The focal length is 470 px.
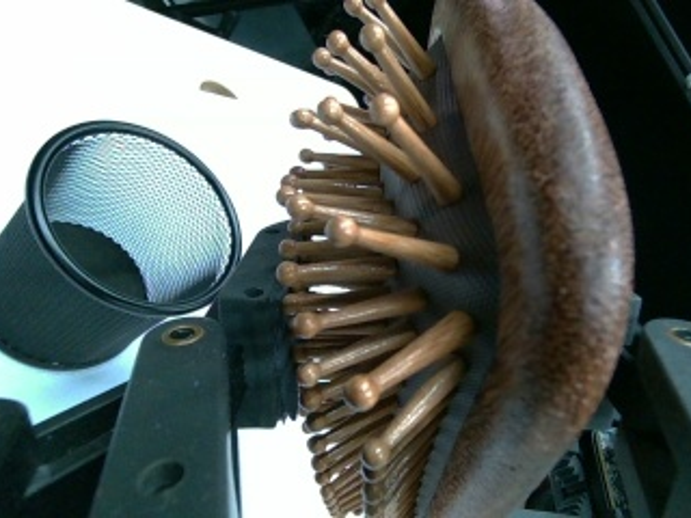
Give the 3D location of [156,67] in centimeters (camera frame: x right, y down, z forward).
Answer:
(-15.9, -16.2, 40.5)

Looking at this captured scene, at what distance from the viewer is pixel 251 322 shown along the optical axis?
0.085 metres

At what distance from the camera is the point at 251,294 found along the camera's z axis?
0.088 metres

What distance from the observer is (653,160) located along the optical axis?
992mm

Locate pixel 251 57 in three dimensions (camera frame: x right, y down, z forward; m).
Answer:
(-0.101, -0.219, 0.514)

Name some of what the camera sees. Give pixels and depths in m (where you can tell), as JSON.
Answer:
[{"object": "black mesh cup", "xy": [102, 249]}, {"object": "pins", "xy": [366, 311], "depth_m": 0.082}]

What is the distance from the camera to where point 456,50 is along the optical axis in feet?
0.234

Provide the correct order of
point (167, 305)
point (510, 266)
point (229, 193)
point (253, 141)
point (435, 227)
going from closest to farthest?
1. point (510, 266)
2. point (435, 227)
3. point (167, 305)
4. point (229, 193)
5. point (253, 141)

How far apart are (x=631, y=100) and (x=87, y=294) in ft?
3.896

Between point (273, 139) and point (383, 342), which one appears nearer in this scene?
point (383, 342)

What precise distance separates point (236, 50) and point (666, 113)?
3.098ft

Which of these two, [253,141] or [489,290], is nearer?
[489,290]

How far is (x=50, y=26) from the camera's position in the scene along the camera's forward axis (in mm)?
346

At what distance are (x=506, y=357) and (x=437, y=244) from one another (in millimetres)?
23

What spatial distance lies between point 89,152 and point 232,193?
174 millimetres

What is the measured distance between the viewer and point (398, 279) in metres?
0.089

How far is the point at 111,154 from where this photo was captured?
0.717 ft

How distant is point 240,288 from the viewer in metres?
0.088
